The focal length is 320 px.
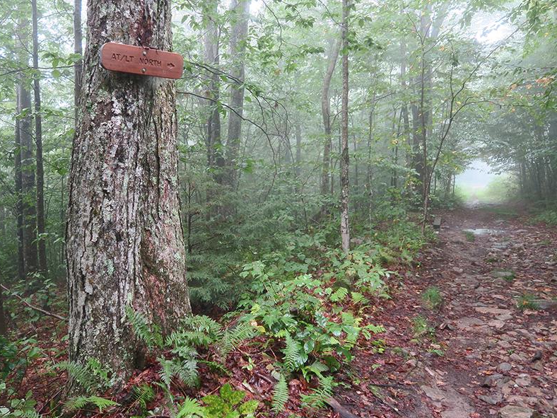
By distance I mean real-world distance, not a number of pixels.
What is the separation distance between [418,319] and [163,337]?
4.23 meters

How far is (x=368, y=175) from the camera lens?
12.7m

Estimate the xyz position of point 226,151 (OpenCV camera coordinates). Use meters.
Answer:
(-1.67, -1.82, 9.83)

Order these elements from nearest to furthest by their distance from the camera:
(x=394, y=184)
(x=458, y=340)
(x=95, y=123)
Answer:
(x=95, y=123) < (x=458, y=340) < (x=394, y=184)

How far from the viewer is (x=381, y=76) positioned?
34.6ft

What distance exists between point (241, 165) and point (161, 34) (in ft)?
9.78

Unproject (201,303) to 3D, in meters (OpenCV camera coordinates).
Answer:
(-1.46, 1.74, 5.83)

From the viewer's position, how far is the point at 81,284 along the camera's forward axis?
2.39 m

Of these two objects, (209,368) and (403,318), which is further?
(403,318)

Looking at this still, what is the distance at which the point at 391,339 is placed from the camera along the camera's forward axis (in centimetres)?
474

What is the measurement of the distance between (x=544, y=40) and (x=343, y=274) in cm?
1580

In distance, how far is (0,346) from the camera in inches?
106

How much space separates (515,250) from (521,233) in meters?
3.08

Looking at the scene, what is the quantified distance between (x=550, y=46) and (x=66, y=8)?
1894cm

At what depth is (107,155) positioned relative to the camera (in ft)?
7.81

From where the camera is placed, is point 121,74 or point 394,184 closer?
point 121,74

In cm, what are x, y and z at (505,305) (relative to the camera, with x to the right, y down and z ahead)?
(409, 174, 614)

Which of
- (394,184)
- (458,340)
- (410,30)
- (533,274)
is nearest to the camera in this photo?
(458,340)

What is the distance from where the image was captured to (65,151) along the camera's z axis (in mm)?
8816

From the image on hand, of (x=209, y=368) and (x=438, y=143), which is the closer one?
(x=209, y=368)

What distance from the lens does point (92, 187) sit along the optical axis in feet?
7.77

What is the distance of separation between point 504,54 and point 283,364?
83.6 ft

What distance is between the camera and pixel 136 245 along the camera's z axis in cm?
252
